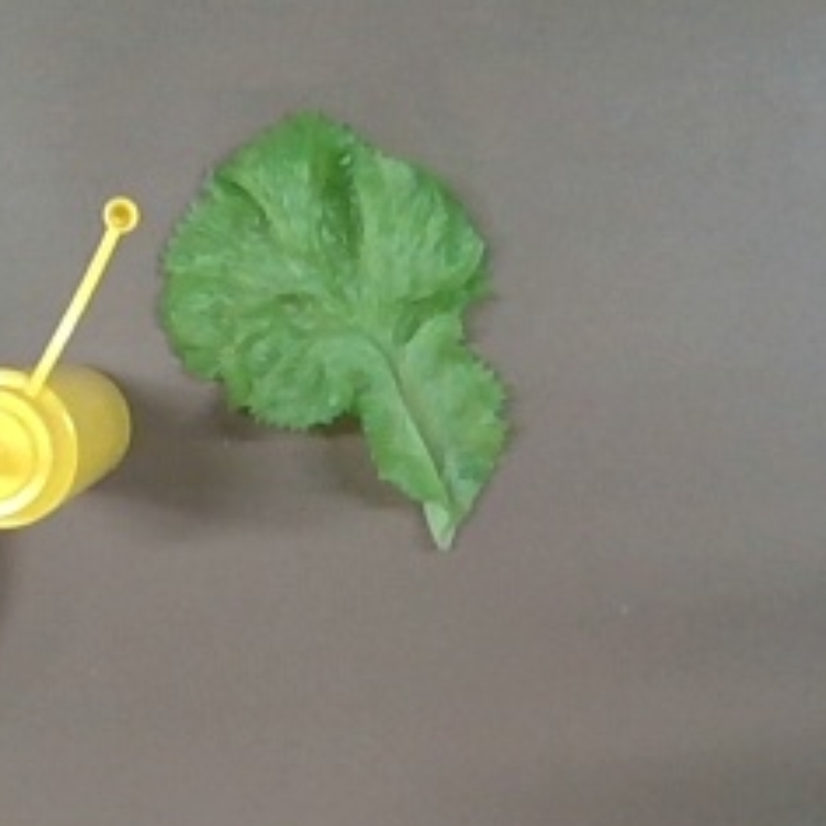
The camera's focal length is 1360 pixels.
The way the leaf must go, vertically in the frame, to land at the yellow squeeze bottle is down.
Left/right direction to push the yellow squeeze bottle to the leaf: right.
